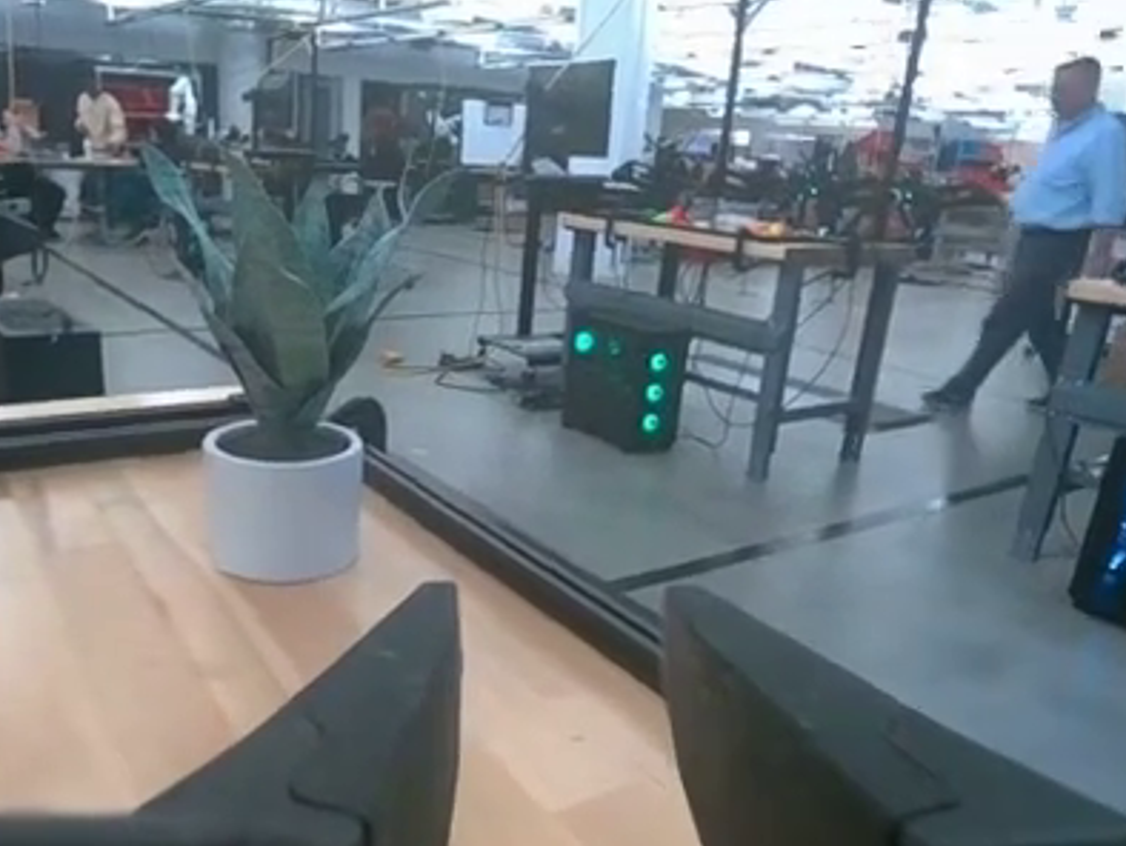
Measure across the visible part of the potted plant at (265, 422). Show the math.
Actual size ≈ 21.1 cm
Edges: (248, 580), (288, 222)
Apparent size = √((288 - 248)² + (580 - 222)²) = 360 px
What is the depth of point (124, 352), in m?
3.222
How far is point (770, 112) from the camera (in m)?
3.727
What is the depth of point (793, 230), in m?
2.863
